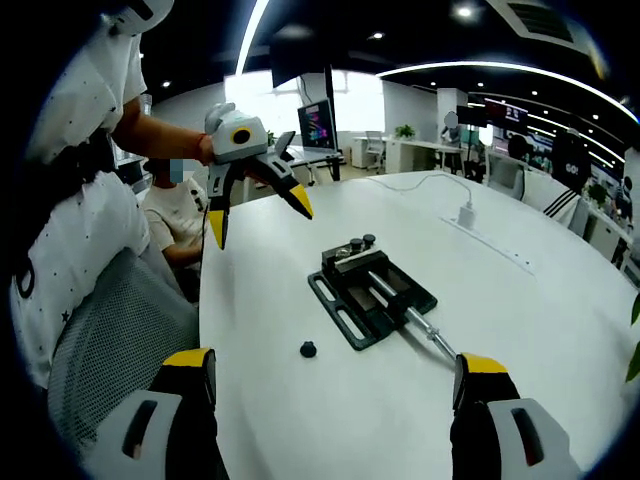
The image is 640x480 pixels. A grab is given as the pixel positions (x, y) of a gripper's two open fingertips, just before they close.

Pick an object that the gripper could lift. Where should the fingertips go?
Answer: [[291, 355], [325, 347]]

